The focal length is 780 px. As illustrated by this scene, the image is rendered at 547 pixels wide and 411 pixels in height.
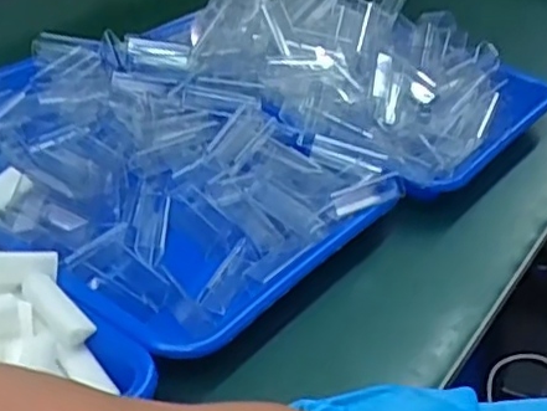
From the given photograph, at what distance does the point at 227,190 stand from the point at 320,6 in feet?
0.776

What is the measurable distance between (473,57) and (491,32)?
44.6 cm

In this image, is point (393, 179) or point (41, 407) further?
point (393, 179)

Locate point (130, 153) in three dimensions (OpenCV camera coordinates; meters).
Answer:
(-0.101, -0.036, 0.553)

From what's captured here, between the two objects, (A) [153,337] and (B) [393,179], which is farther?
(B) [393,179]

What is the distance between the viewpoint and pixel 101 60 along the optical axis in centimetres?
65.0

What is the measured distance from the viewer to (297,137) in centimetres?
58.7

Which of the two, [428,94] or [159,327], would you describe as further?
[428,94]

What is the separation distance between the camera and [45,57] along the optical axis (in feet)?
2.053

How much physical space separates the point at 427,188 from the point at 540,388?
1.013 feet

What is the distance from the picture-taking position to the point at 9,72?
629mm

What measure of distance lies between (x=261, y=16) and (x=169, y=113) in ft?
0.431

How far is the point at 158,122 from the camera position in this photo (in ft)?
1.924

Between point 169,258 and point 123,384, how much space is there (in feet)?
0.373

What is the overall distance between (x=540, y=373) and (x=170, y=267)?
0.462 metres

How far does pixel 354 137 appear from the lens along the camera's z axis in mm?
576

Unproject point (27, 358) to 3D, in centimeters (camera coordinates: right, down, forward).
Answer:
(-12.6, 7.8, 39.2)

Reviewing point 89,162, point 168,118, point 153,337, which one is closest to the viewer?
point 153,337

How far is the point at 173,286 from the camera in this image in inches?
18.22

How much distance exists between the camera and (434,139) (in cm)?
60.6

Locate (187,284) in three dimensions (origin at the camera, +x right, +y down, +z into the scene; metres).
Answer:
(-0.052, 0.048, 0.469)

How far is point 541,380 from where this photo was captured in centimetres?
76.7

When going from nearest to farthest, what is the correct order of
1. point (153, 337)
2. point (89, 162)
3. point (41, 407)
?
1. point (41, 407)
2. point (153, 337)
3. point (89, 162)
